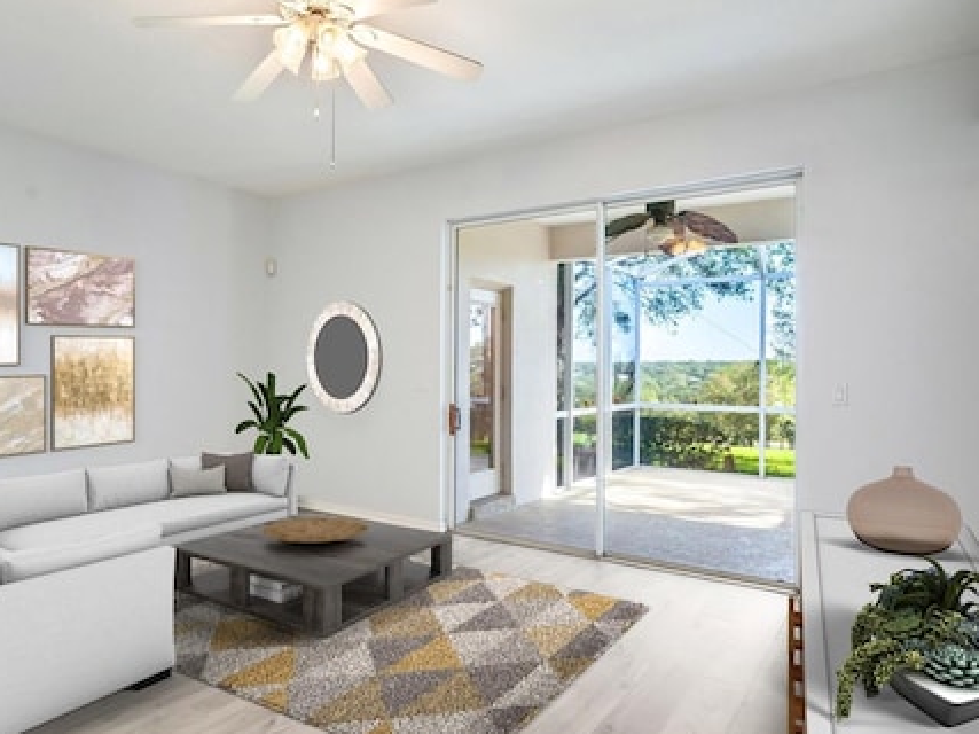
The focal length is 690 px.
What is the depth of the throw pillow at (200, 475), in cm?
464.8
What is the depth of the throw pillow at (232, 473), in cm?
482.4
